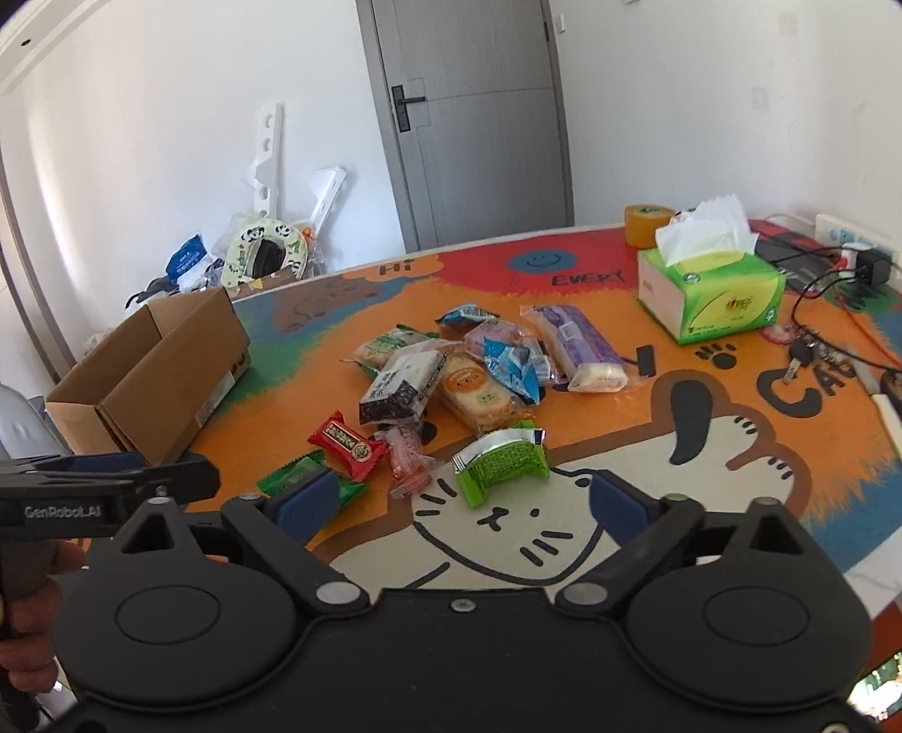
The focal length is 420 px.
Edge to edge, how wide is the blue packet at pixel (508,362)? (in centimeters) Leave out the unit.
3.2
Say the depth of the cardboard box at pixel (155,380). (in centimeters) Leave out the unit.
29.3
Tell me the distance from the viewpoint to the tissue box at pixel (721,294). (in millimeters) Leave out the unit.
316
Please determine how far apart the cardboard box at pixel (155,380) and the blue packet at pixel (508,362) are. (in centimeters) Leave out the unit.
29.7
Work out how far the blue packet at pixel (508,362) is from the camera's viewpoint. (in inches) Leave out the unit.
11.7
